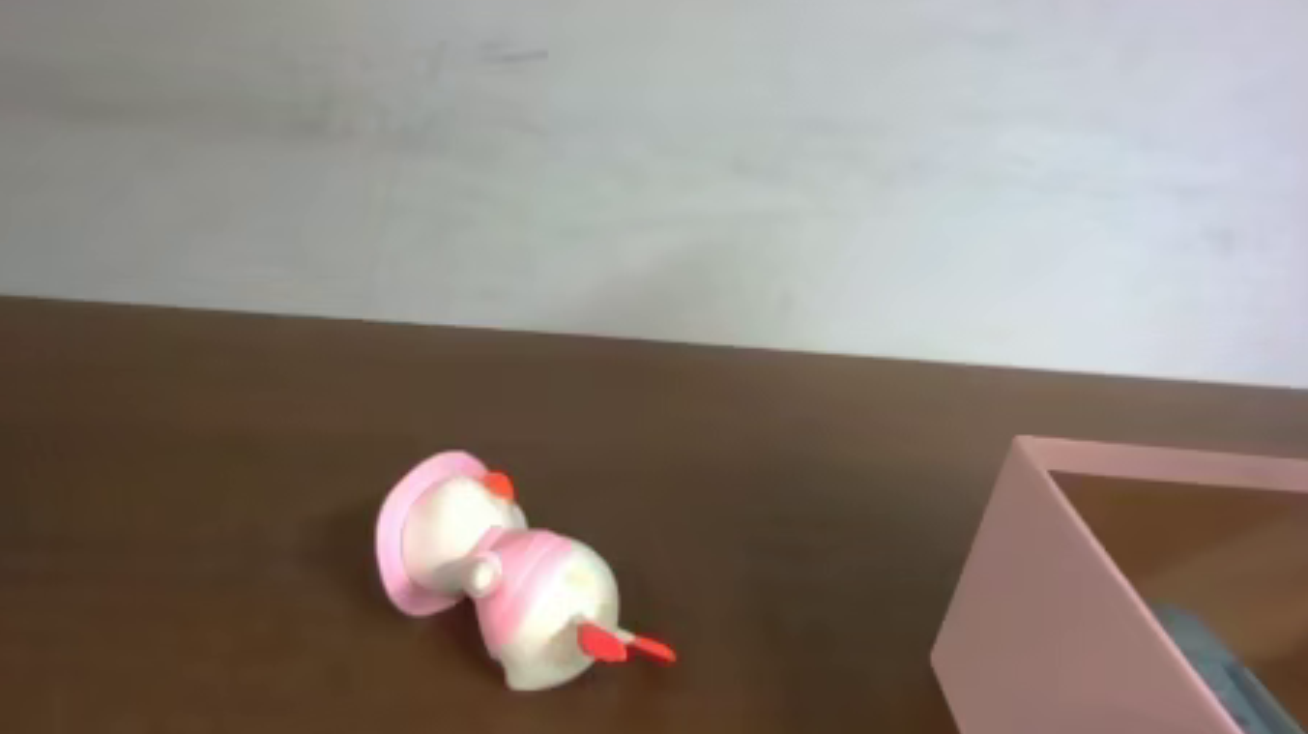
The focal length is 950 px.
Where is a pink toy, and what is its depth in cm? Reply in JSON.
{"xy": [462, 546], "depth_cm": 35.0}
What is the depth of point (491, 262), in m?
0.597
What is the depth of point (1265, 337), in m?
0.620
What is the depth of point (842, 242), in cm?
58.9
